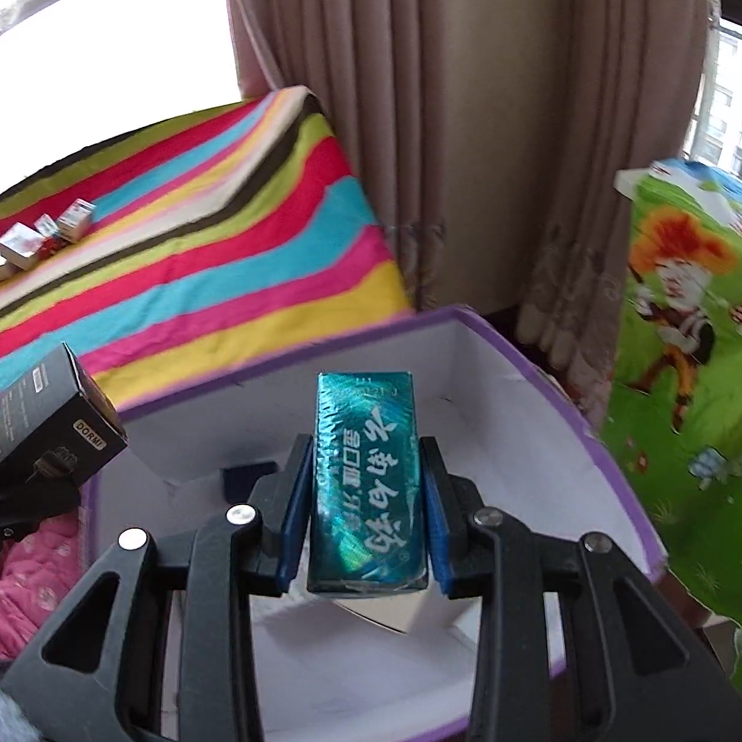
### Width across the teal box at [367, 481], please. In centimetres, please. Leave out the unit.
2.9

### From this vantage point, how far off is the table at [168, 237]? In centimetres, please. Leave out the unit.
41.2

### What's farther from the viewpoint: the pink curtain at [412, 123] or the teal box at [367, 481]?
pink curtain

